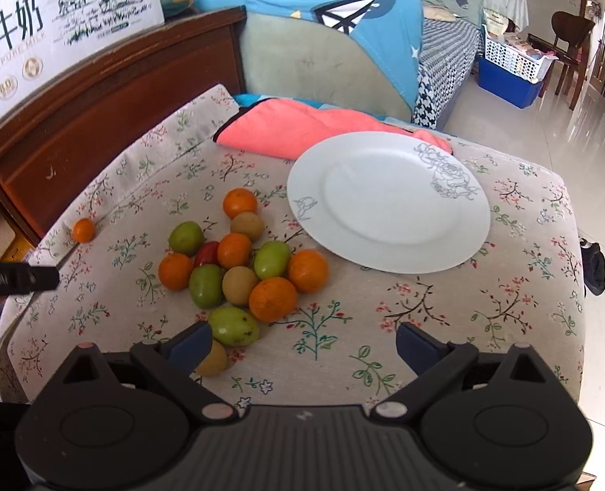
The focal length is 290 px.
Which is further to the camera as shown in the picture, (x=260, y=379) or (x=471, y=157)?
(x=471, y=157)

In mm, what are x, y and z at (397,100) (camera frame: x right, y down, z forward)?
(148, -227, 405)

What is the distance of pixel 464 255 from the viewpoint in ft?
0.730

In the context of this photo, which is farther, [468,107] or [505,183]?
[468,107]

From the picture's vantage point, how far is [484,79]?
1286 mm

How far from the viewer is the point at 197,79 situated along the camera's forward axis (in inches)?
16.08

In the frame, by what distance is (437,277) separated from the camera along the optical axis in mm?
227

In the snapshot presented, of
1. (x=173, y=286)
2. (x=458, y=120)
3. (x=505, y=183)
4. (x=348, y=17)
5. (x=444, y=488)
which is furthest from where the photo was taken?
(x=458, y=120)

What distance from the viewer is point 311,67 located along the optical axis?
43.0 cm

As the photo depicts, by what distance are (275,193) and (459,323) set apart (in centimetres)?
21.3

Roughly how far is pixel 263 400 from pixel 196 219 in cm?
18.8

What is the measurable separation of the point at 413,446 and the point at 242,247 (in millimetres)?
201

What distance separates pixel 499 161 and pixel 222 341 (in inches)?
16.05

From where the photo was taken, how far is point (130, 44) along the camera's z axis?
26.5cm

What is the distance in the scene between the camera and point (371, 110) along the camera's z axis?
1.431 ft

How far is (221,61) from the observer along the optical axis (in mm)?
434

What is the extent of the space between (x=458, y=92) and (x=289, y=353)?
3.978 ft

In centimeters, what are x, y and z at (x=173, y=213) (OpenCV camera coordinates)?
(-13.8, -3.5, 29.4)

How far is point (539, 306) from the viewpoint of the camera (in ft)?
0.652

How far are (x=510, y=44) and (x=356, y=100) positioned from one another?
1.458 meters

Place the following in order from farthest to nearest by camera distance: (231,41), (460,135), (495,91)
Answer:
(495,91) > (460,135) > (231,41)

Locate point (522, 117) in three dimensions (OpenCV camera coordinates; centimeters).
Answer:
(117.9, -70.4, 114.6)

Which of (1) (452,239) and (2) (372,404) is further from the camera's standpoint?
(1) (452,239)
